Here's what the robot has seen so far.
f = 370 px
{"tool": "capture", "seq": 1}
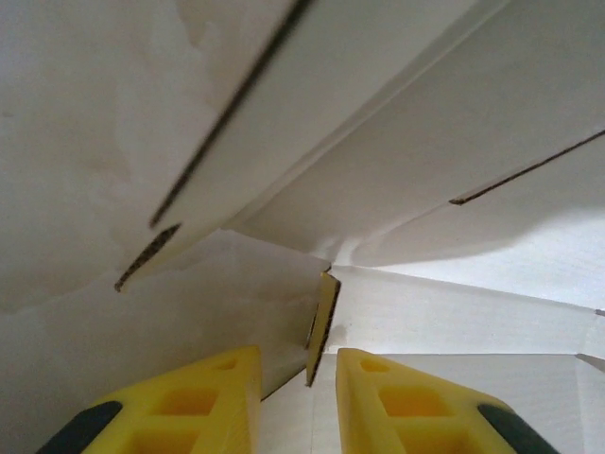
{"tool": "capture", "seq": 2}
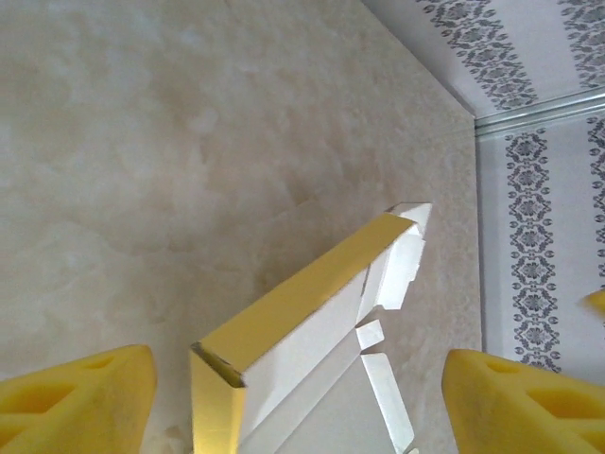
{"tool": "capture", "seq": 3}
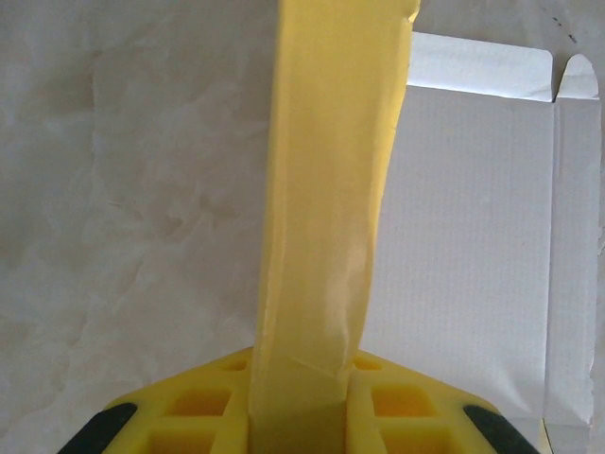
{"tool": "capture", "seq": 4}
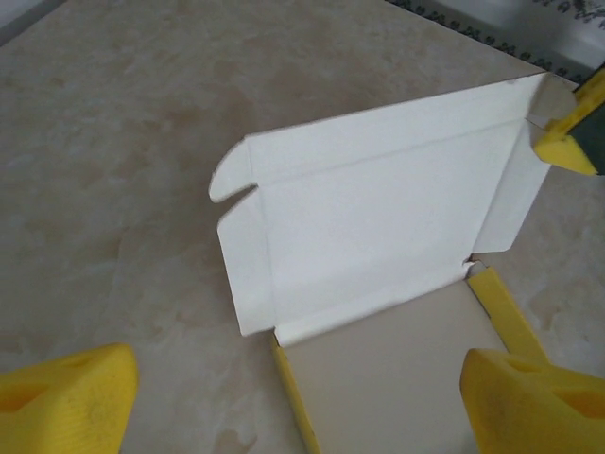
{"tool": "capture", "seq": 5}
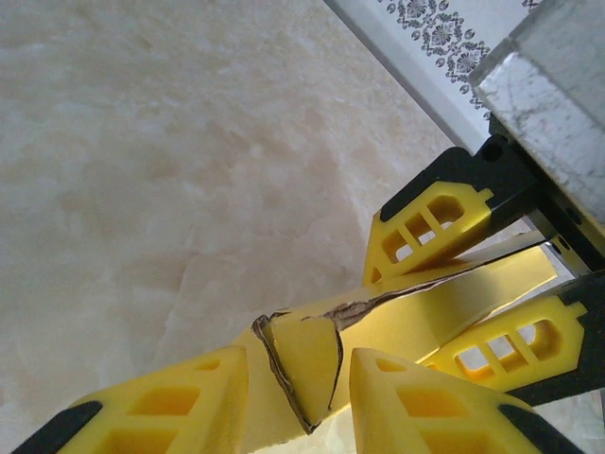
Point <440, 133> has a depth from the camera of 57.3 centimeters.
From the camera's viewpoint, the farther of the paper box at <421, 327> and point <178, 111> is point <178, 111>.
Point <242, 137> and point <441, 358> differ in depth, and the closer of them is point <441, 358>.
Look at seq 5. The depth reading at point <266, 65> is 40.0 centimeters.
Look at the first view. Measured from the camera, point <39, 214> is 7.5 centimeters away.
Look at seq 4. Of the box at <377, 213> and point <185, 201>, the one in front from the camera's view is the box at <377, 213>.
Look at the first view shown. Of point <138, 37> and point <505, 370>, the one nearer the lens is point <138, 37>.
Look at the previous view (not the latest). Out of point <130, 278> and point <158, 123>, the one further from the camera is point <158, 123>.
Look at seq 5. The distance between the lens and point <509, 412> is 6.1 centimeters.
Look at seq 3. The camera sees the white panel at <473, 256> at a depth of 21.8 centimeters.
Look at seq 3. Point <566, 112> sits 22.5 centimeters from the camera.
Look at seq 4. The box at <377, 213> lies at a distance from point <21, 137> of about 34.8 centimeters.
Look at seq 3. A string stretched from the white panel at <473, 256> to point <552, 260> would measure 5.2 centimeters.
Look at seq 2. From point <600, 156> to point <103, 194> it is 78.4 centimeters.
